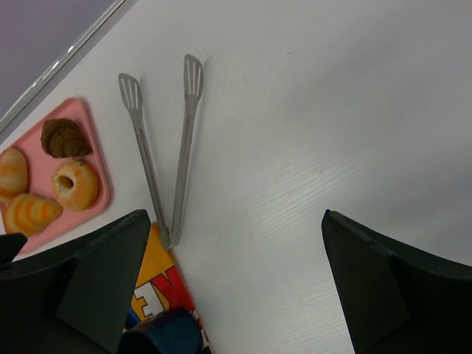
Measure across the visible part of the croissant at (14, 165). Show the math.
Physical size ≈ 9.9 cm
Edges: (14, 148), (14, 197)
Size in pixels = 197 − 148 = 49 px
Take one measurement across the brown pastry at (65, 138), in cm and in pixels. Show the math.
Physical size ≈ 6.7 cm
Edges: (64, 118), (66, 156)
Size in pixels = √((66 − 64)² + (156 − 118)²) = 38 px
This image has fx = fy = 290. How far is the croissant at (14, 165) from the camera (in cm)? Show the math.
Distance from the camera = focal length × physical size ÷ size in pixels = 290 × 9.9 ÷ 49 = 58.6 cm
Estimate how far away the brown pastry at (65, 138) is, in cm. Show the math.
Distance from the camera = focal length × physical size ÷ size in pixels = 290 × 6.7 ÷ 38 = 51.1 cm
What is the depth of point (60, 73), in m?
0.56
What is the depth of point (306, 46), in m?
0.35
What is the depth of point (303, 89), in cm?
35.2
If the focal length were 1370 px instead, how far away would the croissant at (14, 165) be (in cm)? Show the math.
Distance from the camera = focal length × physical size ÷ size in pixels = 1370 × 9.9 ÷ 49 = 276.8 cm
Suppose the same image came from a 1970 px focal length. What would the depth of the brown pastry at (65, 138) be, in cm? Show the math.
Distance from the camera = focal length × physical size ÷ size in pixels = 1970 × 6.7 ÷ 38 = 347.3 cm
